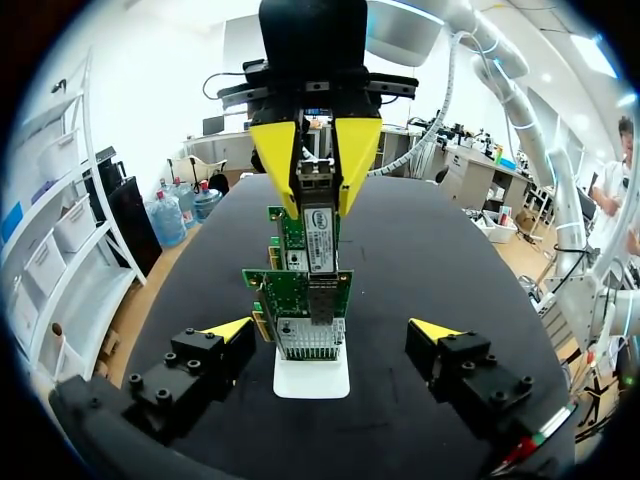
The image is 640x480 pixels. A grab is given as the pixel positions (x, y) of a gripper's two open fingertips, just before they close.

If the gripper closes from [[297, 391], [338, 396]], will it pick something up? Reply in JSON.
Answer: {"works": false, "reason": "slips"}

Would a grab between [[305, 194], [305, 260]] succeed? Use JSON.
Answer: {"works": true}

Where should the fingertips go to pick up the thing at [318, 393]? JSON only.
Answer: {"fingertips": [[295, 203], [295, 243]]}

